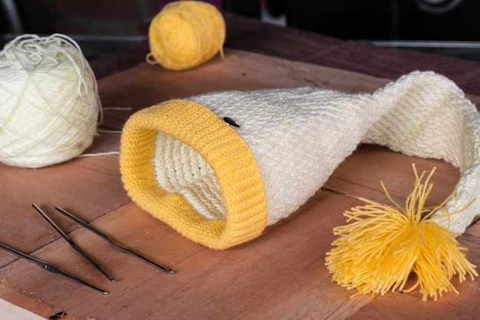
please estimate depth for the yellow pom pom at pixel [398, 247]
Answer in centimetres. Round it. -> Its depth is about 95 cm.
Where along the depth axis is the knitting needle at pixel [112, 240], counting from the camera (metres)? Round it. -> It's 1.07 m away.
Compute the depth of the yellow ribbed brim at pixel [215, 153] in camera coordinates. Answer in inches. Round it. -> Somewhere near 40 in.
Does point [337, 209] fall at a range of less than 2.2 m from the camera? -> yes
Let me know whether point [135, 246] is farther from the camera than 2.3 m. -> no
